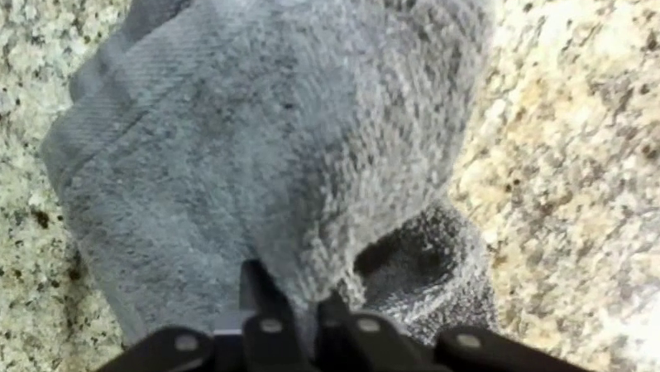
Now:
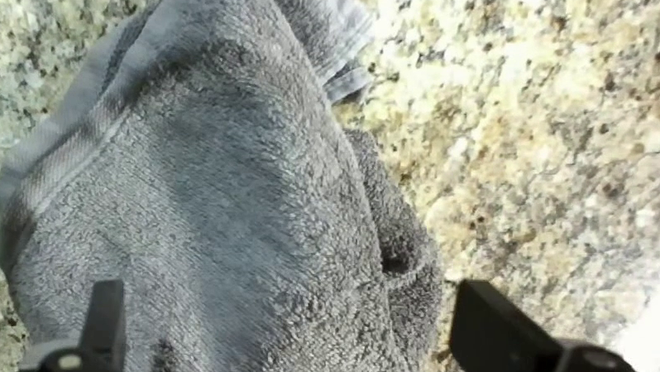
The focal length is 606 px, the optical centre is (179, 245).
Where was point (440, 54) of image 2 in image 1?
hidden
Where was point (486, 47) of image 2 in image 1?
[526, 7]
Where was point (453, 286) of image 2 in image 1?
[489, 249]
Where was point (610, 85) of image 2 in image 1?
[653, 45]
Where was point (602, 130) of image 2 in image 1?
[643, 90]
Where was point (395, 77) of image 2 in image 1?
hidden
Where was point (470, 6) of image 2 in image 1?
out of view
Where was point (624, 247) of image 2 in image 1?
out of view
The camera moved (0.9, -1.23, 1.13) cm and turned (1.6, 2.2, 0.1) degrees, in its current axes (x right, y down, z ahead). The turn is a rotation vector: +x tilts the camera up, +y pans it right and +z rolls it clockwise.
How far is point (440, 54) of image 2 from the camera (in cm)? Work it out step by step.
Match in image 1: hidden, so can't triangulate
Depth by eye ≈ 32.2 cm
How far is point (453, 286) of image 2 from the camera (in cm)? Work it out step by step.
Match in image 1: (489, 249)
Lens distortion: small
Corrected for the turn = (489, 249) rotated by (-1.6, -2.2, -0.1) degrees = (460, 265)
Disparity in y = 265 - 286 = -21 px
Pixels from centre = 265 - 245 = 20 px
Depth = (focal length · move down - pixels from centre · move ahead) / disparity = (606 · (-1.23) - 20 · 1.13) / (-21) = (-745.38 - 22.6) / (-21) = -767.98 / (-21) = 36.6 cm
